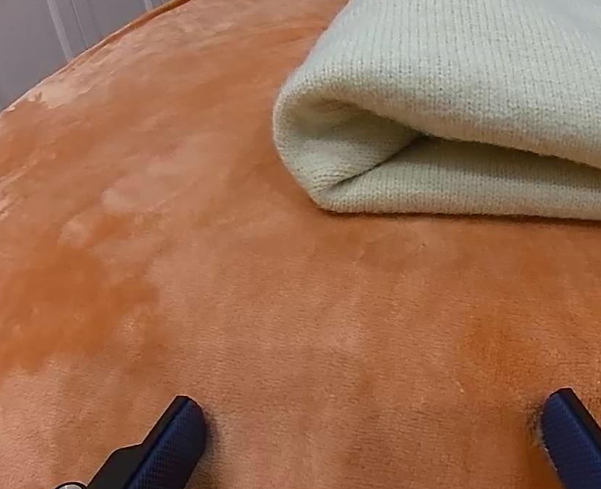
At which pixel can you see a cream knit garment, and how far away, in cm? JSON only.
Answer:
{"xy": [544, 99], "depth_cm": 12.1}

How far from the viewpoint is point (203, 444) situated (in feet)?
0.341

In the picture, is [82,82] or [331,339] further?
[82,82]

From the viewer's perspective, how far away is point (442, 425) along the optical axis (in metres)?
0.099

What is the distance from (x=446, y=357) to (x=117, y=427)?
94mm

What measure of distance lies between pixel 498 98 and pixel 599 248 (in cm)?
6.4

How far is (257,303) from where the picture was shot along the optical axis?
138mm

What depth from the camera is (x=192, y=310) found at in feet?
0.457

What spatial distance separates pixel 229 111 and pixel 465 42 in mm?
153

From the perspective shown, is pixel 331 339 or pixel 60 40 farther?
pixel 60 40

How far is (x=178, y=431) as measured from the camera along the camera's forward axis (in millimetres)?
95

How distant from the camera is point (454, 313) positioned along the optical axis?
12.3 cm

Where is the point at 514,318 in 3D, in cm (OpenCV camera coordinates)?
(6.1, 2.1, 11.8)

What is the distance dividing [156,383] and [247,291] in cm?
4.1

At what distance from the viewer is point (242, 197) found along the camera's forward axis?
0.593 feet

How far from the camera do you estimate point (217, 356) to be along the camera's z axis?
0.125 m

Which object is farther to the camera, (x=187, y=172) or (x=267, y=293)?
(x=187, y=172)

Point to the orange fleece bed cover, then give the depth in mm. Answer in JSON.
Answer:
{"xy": [154, 265], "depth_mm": 159}

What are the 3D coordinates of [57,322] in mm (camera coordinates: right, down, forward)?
(-91, 26, 146)
